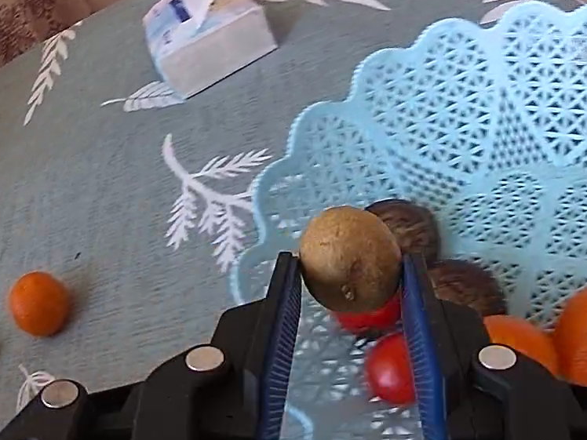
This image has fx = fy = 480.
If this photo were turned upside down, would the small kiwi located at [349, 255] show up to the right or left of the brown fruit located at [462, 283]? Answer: right
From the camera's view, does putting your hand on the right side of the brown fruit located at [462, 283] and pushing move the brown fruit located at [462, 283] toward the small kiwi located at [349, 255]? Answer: yes
